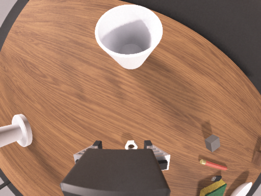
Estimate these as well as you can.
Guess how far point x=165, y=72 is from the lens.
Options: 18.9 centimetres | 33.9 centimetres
18.9 centimetres
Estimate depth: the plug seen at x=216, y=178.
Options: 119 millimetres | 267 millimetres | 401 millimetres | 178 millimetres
178 millimetres
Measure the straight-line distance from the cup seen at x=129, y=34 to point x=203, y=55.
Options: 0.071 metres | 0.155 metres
0.155 metres
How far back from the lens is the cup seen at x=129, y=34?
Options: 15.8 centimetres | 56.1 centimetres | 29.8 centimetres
15.8 centimetres
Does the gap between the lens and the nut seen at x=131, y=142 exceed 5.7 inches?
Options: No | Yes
Yes
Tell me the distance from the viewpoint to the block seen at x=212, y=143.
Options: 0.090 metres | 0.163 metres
0.163 metres
